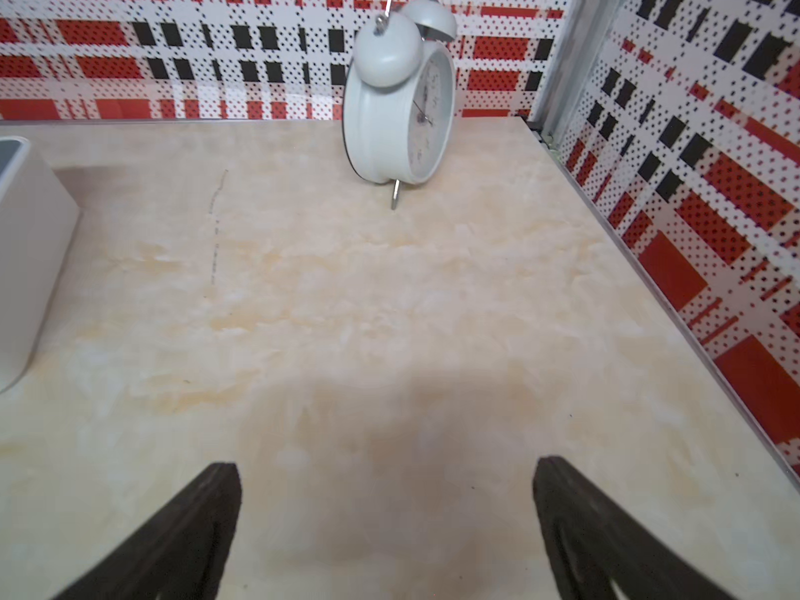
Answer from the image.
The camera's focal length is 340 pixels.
Q1. Gripper needs to face the alarm clock. What's the shift across and up/down?
(A) right: 0.4 inches, down: 4.3 inches
(B) right: 0.4 inches, up: 4.3 inches
A1. B

Q2. Tell me whether the jaws would still fall short of the alarm clock once pushed 10 inches along their axis.
(A) Yes
(B) No
A2. B

